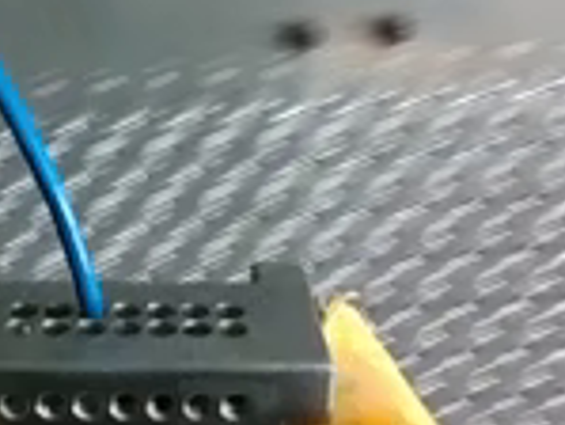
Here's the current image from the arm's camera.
1. What is the distance between the surface at (1, 20) and the surface at (127, 146), measured point to point? No need to be exact. Don't use digits.
Six centimetres.
2. Between the surface at (528, 244) and the surface at (149, 244), how far is it? No need to be exact. Don't use digits.
Fourteen centimetres.
3. Determine whether the surface at (1, 20) or the surface at (528, 244) is closer to the camera.
The surface at (1, 20).
